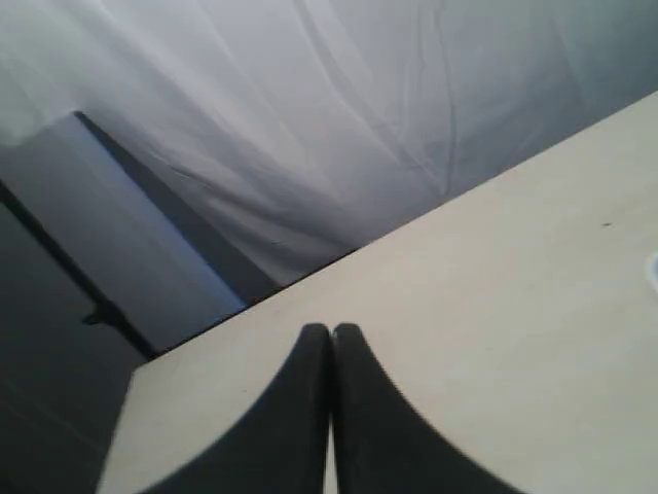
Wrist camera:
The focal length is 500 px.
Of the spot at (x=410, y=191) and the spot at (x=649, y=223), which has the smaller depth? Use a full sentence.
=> From the camera's viewpoint, the closer of the spot at (x=410, y=191) and the spot at (x=649, y=223) is the spot at (x=649, y=223).
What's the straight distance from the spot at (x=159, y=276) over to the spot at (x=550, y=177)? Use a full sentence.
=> Taking depth into account, the spot at (x=159, y=276) and the spot at (x=550, y=177) are 802 mm apart.
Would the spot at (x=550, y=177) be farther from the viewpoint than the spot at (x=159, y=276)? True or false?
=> False.
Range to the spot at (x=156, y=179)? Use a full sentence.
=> Relative to the camera, the spot at (x=156, y=179) sits at a depth of 926 mm.
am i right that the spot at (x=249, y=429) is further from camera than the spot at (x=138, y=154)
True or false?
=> False.
